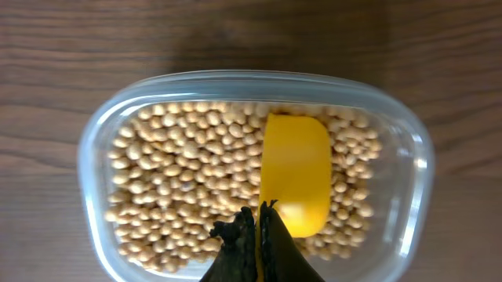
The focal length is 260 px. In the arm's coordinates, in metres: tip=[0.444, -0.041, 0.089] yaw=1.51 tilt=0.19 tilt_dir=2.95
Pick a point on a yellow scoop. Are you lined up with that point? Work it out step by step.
Yellow scoop: at (296, 150)
Spot straight below the gripper: (247, 187)
Gap right in the image ≈ 0.024 m
Gap up in the image ≈ 0.023 m
Image right, in the arm's axes = (cos(yaw), sin(yaw)) = (cos(1.51), sin(1.51)) = (0.061, 0.998)
Image up, in the arm's axes = (-sin(yaw), cos(yaw)) = (-0.998, 0.061)
Move = gap right × image right + gap up × image up = 0.024 × (0.061, 0.998) + 0.023 × (-0.998, 0.061) = (-0.021, 0.025) m
Goal = tip + move = (0.444, -0.041) + (-0.021, 0.025) = (0.423, -0.016) m
Length of the move = √((-0.021)² + 0.025²) = 0.033 m
Lined up (within 0.02 m)? 0.033 ≥ 0.02, so no
